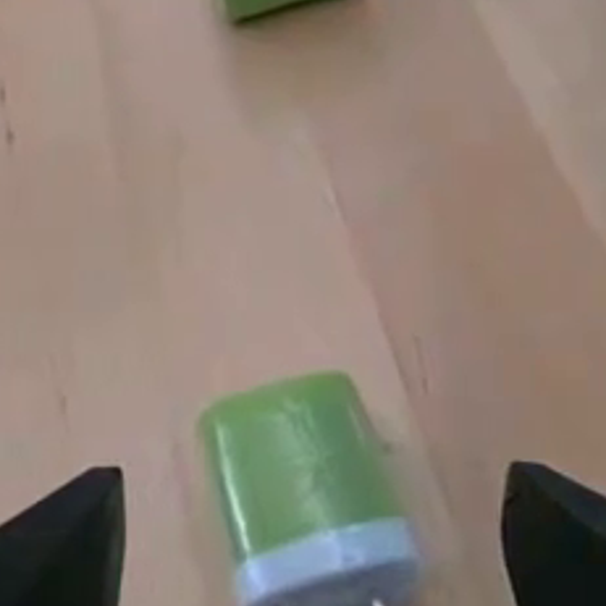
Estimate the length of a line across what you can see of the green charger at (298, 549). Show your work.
True size ≈ 2.7 cm
Opposite edges: (234, 572), (402, 513)
Size in the image = sqrt((402 - 234)^2 + (572 - 513)^2) = 178 px
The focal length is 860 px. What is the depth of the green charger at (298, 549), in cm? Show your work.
Depth = focal length * true size / size in the image = 860 * 2.7 / 178 = 13.0 cm
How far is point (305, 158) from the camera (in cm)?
19.9
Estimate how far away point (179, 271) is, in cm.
19.0
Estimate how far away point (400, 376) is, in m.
0.169
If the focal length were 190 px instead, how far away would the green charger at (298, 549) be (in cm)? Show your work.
Depth = focal length * true size / size in the image = 190 * 2.7 / 178 = 2.9 cm
